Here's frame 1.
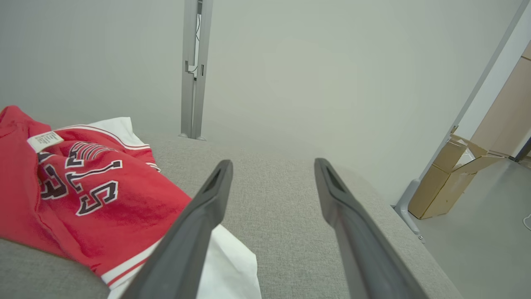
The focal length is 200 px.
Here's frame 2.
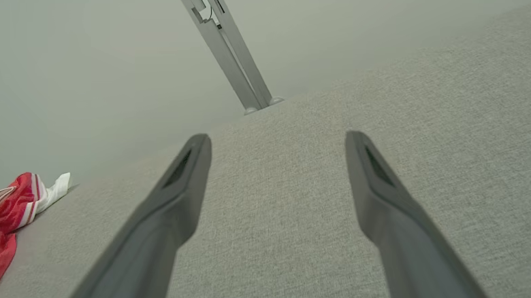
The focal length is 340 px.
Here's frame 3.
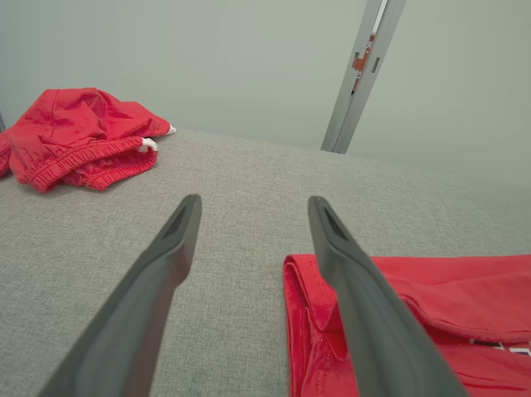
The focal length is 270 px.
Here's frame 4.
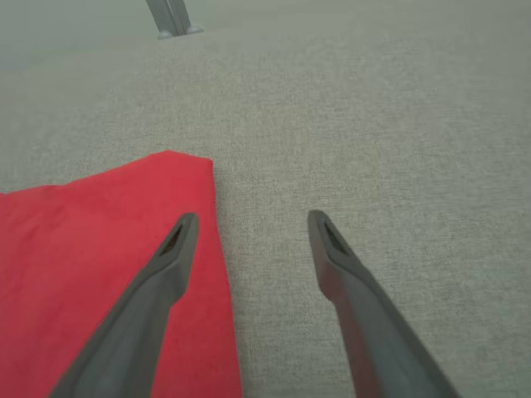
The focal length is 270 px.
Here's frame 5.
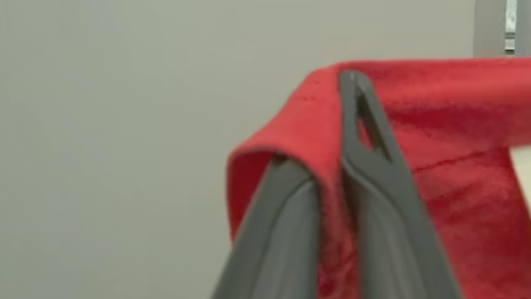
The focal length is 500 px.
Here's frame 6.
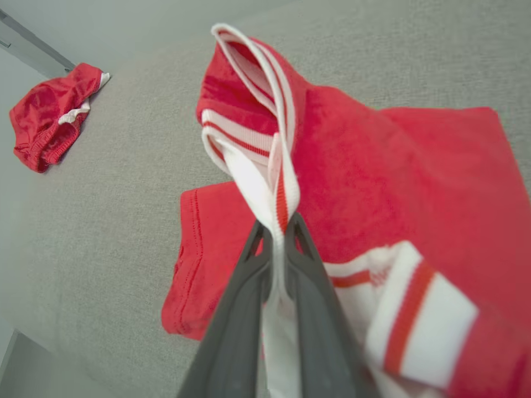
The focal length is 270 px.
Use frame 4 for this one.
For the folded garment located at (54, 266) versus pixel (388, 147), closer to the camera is the folded garment located at (54, 266).
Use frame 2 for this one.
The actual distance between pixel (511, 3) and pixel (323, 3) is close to 15.2 inches.
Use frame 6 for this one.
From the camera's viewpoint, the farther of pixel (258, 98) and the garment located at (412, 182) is the garment located at (412, 182).
